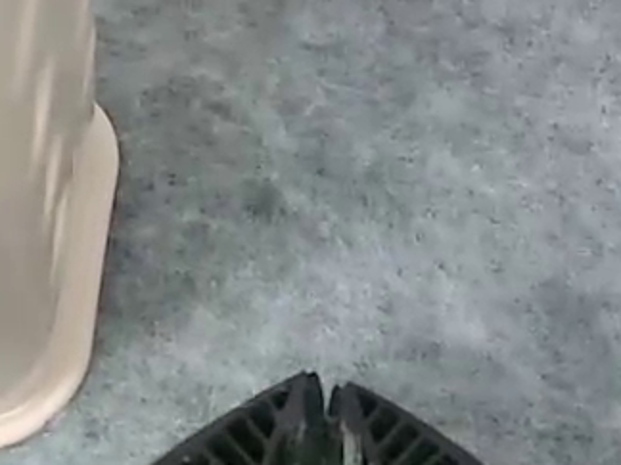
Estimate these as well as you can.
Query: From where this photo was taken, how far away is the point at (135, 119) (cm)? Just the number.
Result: 18.2
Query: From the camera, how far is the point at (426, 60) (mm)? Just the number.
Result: 201
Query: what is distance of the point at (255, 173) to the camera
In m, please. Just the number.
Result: 0.182
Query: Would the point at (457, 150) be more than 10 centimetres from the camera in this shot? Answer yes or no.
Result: Yes.
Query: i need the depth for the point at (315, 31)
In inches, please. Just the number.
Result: 7.8
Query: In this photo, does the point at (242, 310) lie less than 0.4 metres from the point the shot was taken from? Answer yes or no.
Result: Yes.
